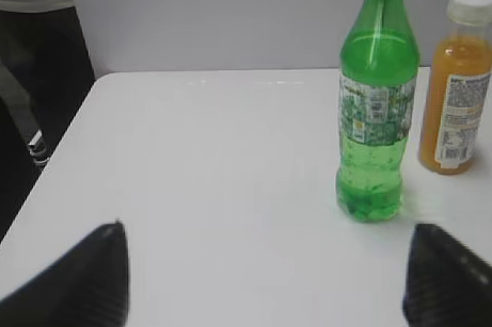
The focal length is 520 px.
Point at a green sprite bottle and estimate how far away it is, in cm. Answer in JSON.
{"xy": [379, 53], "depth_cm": 38.7}
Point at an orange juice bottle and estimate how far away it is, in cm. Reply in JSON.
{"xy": [464, 55], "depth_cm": 46.1}
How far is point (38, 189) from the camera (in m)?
0.560
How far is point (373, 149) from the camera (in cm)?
43.2
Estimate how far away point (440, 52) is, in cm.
47.9
